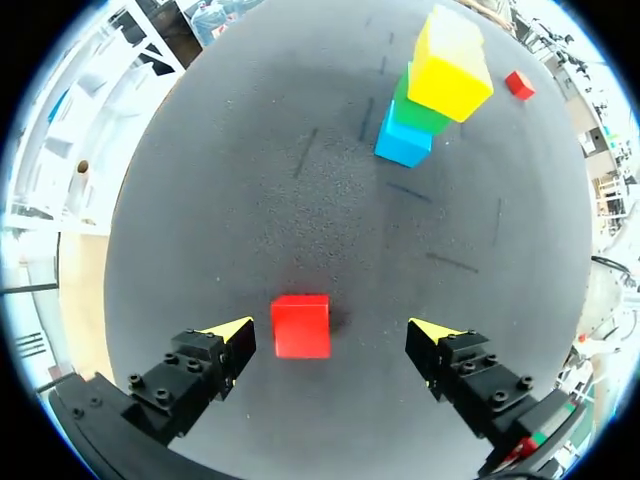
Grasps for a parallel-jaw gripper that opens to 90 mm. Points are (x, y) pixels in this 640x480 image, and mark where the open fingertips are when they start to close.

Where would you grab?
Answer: [[263, 317], [346, 318]]

